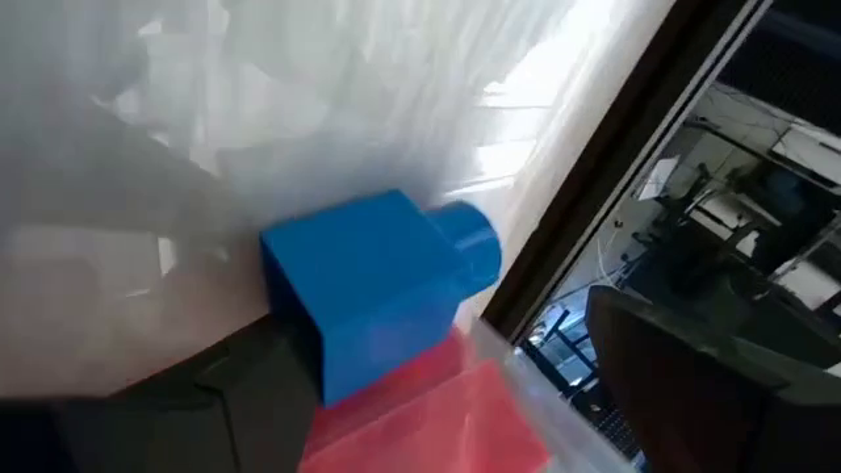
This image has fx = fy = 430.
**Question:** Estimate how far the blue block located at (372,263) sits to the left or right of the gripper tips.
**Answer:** Left by 2.1 cm.

